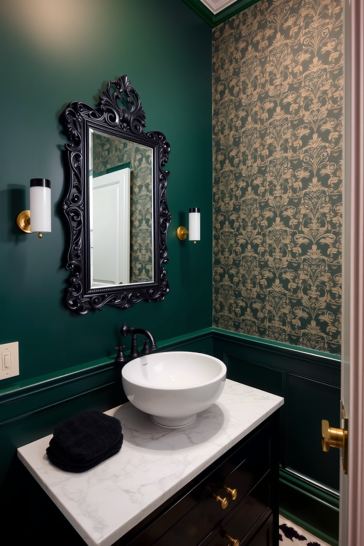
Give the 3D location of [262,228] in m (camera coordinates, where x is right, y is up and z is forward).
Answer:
(0.47, 0.26, 1.88)

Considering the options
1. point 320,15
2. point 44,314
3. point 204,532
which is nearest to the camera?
point 204,532

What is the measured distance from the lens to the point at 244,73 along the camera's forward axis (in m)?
1.92

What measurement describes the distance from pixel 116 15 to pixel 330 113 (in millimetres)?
1129

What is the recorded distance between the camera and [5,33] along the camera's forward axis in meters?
1.15

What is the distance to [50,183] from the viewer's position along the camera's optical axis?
1.19 meters

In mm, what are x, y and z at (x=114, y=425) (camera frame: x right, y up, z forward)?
(-237, -539, 1132)

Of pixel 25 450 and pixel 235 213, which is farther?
pixel 235 213

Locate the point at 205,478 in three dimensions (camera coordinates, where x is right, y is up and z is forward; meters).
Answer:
(0.08, -0.69, 1.07)

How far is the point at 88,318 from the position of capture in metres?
1.44

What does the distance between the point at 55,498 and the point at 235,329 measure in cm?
138

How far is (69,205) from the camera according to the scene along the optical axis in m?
1.32

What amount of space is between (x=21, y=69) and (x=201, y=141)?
3.63 ft

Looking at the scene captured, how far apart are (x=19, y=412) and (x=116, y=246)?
782 millimetres

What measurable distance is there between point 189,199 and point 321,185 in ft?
2.43

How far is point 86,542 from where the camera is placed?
31.1 inches

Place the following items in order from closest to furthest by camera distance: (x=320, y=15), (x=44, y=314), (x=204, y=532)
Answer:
(x=204, y=532)
(x=44, y=314)
(x=320, y=15)

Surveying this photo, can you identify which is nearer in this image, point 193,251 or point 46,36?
point 46,36

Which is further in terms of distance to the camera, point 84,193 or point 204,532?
point 84,193

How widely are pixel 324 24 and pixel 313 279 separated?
1255 mm

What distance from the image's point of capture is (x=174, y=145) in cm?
185

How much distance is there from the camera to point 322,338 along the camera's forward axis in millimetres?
1665

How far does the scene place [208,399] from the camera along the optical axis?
113 cm
